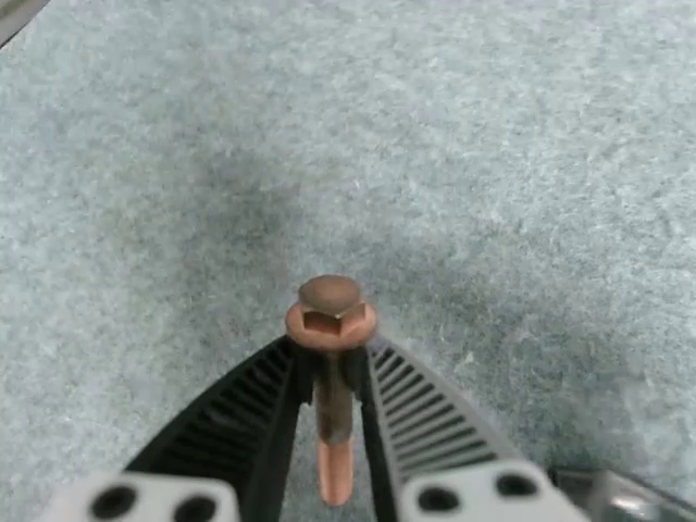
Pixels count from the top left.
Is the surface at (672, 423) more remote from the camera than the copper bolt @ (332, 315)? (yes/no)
yes
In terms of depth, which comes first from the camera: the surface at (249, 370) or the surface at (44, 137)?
surface at (249, 370)
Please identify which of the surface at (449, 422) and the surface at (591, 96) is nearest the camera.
surface at (449, 422)
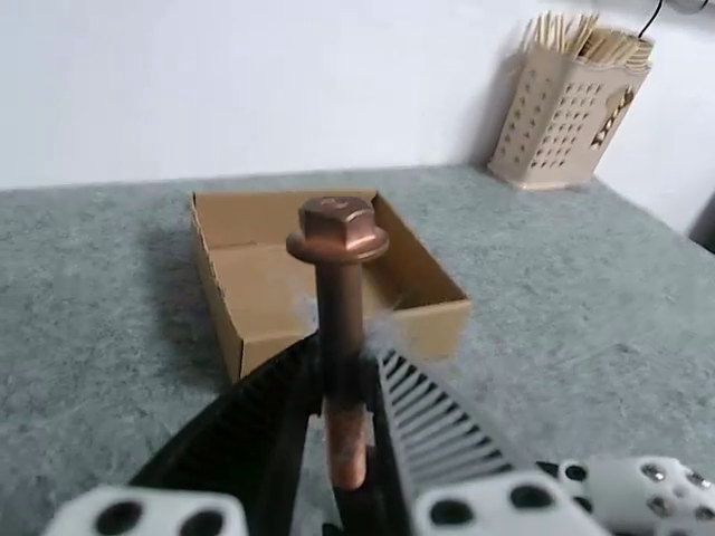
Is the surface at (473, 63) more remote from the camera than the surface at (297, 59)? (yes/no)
yes
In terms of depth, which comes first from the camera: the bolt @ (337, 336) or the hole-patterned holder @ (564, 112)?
bolt
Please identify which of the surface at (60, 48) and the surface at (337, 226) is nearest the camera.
surface at (337, 226)
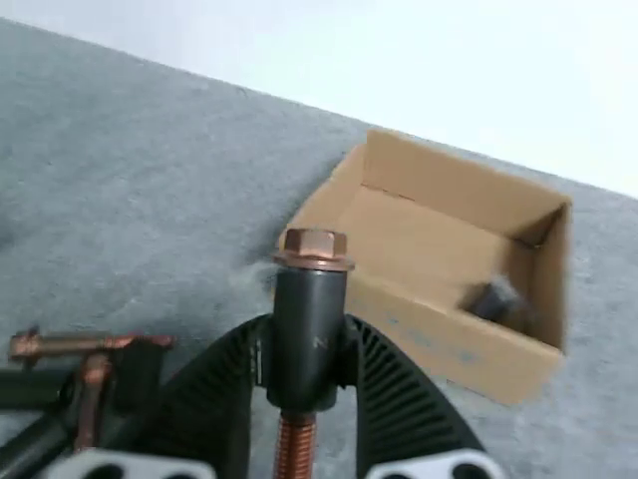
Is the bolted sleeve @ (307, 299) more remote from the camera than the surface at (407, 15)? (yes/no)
no
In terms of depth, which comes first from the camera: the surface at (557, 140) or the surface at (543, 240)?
surface at (543, 240)
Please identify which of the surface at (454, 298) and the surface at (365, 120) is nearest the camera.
surface at (454, 298)
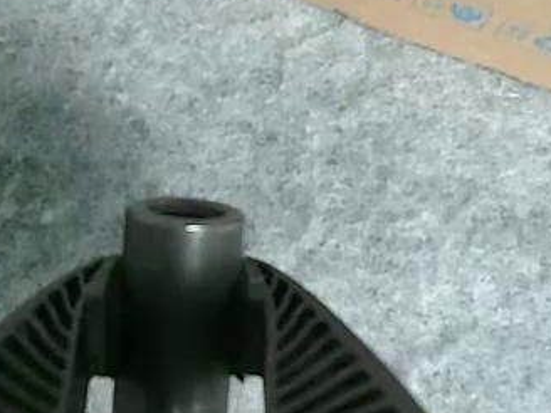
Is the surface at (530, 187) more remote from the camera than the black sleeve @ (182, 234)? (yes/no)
yes
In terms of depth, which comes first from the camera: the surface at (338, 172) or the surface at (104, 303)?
surface at (104, 303)
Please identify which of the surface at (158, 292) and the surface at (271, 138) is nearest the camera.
surface at (158, 292)
